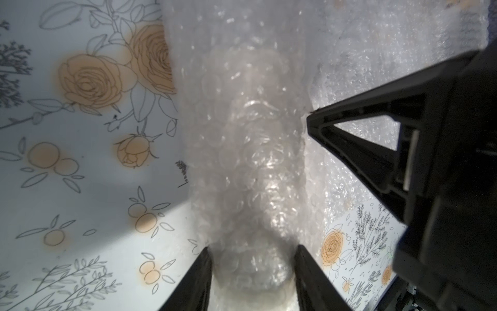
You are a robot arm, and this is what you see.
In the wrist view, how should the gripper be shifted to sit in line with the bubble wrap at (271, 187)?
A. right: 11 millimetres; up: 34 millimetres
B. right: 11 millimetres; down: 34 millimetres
A
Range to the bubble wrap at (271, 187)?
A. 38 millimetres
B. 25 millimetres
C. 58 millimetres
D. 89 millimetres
D
